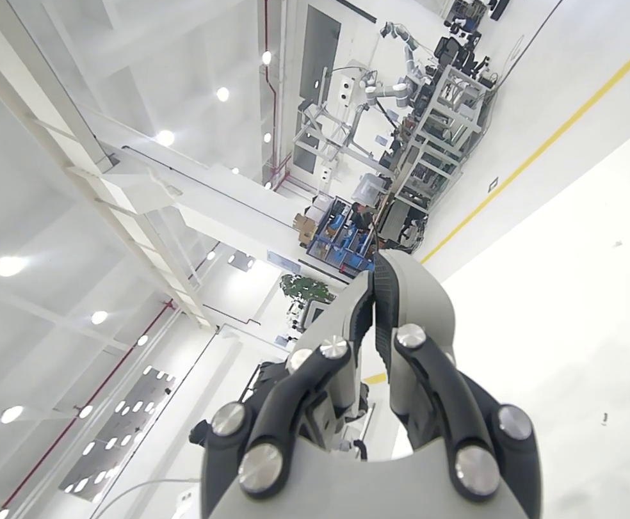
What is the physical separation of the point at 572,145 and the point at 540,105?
984 mm

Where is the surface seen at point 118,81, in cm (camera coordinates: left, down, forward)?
(228.5, -215.0, 411.7)

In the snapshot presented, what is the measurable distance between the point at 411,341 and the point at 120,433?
25.759 ft

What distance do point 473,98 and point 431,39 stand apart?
1.934 metres

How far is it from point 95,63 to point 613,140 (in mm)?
4725

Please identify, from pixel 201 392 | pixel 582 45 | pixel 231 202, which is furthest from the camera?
pixel 201 392

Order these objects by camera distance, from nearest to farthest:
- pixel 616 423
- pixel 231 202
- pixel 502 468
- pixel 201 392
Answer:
pixel 502 468 → pixel 616 423 → pixel 231 202 → pixel 201 392

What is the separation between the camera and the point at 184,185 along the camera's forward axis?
188.91 inches

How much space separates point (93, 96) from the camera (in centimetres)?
394.2

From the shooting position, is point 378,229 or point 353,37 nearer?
point 378,229

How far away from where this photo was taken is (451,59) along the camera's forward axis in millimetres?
4067

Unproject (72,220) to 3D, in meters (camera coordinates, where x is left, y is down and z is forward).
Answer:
(3.316, -0.535, 4.896)

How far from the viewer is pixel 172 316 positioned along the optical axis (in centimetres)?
739.4

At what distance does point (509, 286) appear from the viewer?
0.452 meters

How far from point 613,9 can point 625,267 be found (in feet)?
9.402

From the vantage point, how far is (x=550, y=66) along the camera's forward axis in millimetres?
2271

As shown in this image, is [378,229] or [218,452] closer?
[218,452]

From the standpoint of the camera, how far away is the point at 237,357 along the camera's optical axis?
23.034ft

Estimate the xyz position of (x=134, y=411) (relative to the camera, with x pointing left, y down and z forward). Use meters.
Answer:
(3.410, 3.012, 6.421)

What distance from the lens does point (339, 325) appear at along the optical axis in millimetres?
101

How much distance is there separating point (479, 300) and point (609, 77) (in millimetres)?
2068

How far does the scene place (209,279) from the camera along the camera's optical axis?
7.275m

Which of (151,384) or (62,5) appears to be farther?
(151,384)
